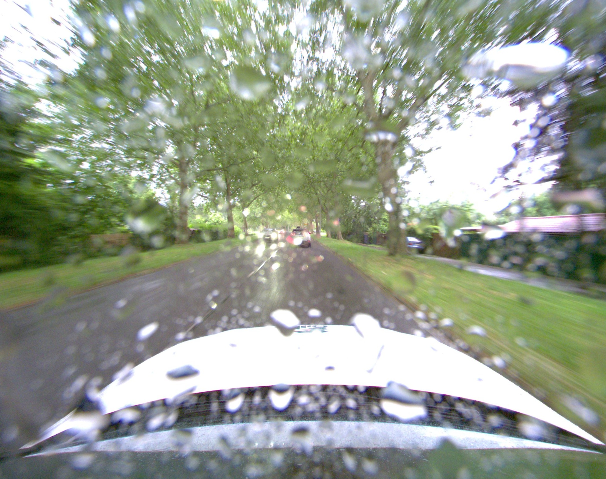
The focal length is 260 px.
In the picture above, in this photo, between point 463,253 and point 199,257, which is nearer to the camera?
point 199,257

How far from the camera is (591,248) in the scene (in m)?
9.68

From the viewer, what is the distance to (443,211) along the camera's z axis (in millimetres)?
26759

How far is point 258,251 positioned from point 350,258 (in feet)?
23.1

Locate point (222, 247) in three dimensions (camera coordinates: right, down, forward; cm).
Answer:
(-576, 56, 1830)

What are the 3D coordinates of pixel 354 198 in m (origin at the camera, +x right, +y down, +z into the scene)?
(6.34, -5.17, 32.36)

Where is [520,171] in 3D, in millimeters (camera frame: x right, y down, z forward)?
(10195, -3169, 12066)

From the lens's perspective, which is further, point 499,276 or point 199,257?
point 199,257

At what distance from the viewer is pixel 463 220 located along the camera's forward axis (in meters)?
26.2

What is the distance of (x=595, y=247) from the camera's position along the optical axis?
31.4 ft

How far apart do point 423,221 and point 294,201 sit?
2905 cm

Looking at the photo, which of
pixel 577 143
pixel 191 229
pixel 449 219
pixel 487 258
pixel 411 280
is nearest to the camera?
pixel 411 280

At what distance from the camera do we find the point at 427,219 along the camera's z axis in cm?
2714

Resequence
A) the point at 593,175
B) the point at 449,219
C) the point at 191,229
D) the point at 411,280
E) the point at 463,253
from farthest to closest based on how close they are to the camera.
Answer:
the point at 191,229
the point at 449,219
the point at 463,253
the point at 593,175
the point at 411,280

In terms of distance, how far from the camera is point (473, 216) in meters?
24.2

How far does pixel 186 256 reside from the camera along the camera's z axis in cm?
1287

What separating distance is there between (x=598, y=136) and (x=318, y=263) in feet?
31.1

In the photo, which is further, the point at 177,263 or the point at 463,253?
the point at 463,253

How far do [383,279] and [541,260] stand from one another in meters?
9.83

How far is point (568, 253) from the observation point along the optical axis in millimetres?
10535

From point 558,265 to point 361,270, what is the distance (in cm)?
897

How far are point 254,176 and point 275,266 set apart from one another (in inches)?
720

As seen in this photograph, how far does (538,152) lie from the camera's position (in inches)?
550
